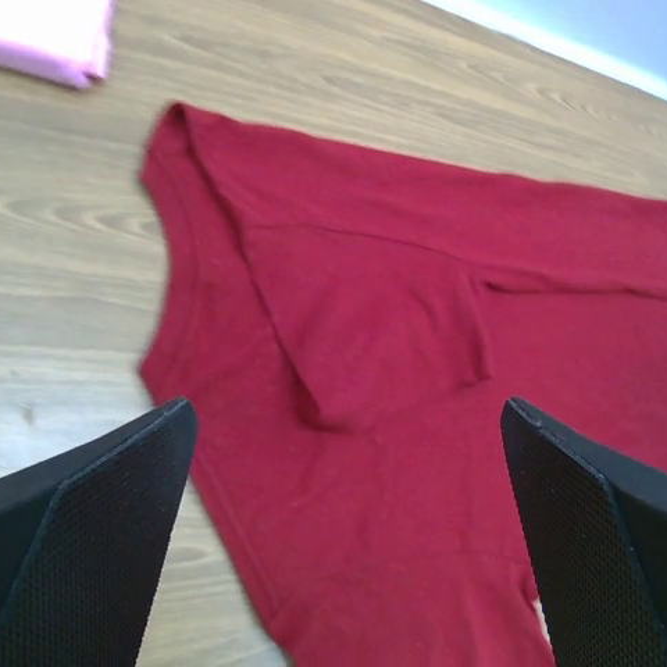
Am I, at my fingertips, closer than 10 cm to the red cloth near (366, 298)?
no
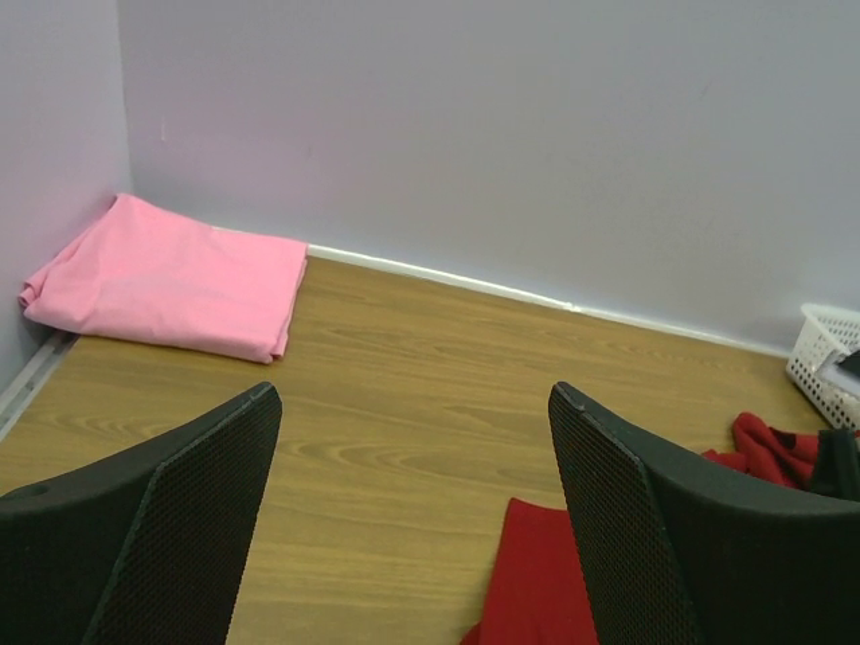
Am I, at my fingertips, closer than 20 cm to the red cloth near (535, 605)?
no
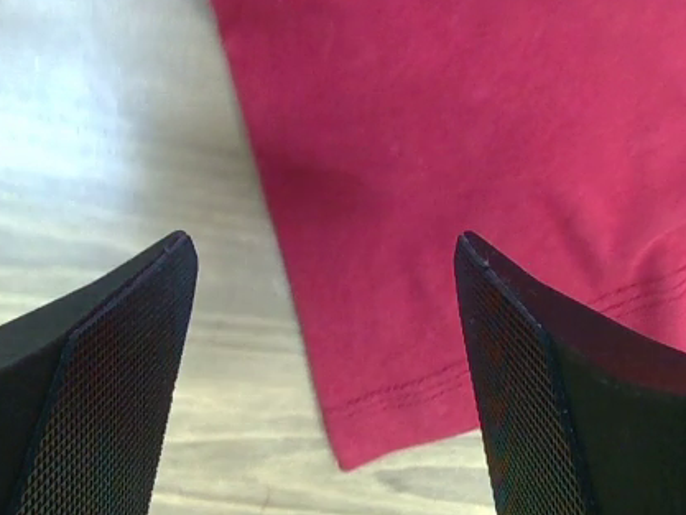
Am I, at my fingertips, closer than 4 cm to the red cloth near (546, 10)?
no
